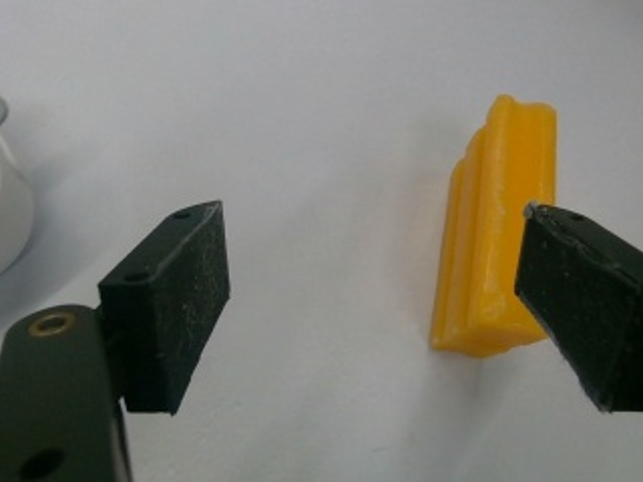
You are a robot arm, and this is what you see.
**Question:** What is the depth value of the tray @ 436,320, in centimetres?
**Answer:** no tray visible

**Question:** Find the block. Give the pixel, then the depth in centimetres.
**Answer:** 497,225, 16.8 centimeters

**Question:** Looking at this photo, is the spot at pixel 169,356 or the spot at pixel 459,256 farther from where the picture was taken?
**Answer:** the spot at pixel 459,256

